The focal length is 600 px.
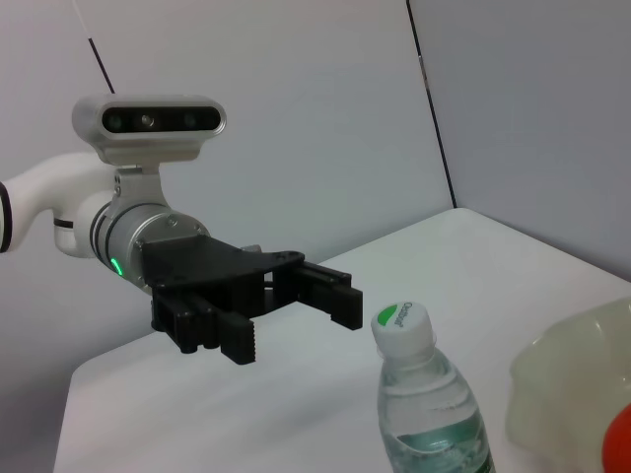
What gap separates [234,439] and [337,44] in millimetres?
505

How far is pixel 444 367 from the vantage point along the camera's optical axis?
12.85 inches

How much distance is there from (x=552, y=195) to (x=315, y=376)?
338 millimetres

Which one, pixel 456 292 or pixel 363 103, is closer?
pixel 456 292

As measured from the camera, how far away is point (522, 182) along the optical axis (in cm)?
73.1

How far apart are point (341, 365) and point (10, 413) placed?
483mm

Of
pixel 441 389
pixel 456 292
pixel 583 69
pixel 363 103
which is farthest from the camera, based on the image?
pixel 363 103

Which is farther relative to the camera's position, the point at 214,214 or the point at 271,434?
the point at 214,214

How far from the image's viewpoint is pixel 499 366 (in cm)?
54.2

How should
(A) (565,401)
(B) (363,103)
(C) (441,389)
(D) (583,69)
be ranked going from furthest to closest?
(B) (363,103) → (D) (583,69) → (A) (565,401) → (C) (441,389)

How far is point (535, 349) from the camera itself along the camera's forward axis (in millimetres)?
485

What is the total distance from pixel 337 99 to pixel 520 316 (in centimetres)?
38.1

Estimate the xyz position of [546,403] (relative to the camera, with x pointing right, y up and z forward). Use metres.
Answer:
(0.170, -0.126, 0.457)

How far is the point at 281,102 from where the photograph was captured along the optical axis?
0.785m

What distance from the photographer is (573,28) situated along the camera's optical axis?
1.806 ft

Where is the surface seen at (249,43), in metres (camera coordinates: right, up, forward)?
(-0.090, 0.243, 0.749)

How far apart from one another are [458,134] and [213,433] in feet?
1.658

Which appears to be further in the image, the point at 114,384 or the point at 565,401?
the point at 114,384

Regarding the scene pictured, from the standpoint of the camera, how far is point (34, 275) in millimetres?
754

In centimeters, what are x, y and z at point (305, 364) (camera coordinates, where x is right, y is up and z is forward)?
(-1.8, -13.5, 63.6)

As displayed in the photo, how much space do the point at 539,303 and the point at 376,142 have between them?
34.0cm

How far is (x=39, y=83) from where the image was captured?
68.4 centimetres

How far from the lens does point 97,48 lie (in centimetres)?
69.8
